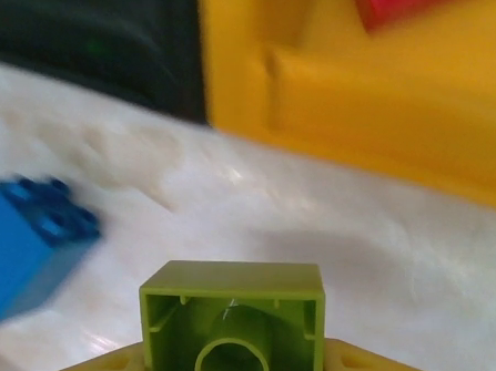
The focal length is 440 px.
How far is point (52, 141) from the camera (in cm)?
16.3
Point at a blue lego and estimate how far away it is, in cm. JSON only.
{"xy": [18, 236], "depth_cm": 13.1}
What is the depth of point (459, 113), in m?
0.089
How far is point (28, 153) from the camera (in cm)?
16.6
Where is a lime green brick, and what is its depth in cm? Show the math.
Location: (234, 330)
Opposite edges: (145, 361), (322, 361)
Apparent size = 322 - 145 = 177 px
Real size ~ 3.1 cm
Depth = focal length * real size / apparent size = 440 * 3.1 / 177 = 7.7 cm
